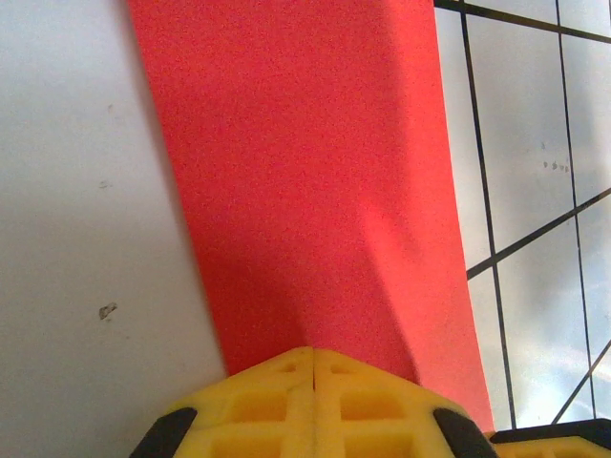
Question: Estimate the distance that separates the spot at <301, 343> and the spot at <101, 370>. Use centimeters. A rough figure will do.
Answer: Estimated: 5 centimeters.

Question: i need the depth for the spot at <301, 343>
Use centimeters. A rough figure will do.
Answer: The camera is 10 centimeters from the spot at <301, 343>.

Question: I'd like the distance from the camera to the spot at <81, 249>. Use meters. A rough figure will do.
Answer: Approximately 0.07 meters.

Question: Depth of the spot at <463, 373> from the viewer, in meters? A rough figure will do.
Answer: Around 0.14 meters.

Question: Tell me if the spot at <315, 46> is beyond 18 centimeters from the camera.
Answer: No

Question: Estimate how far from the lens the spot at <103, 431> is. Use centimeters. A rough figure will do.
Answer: I'd estimate 7 centimeters.

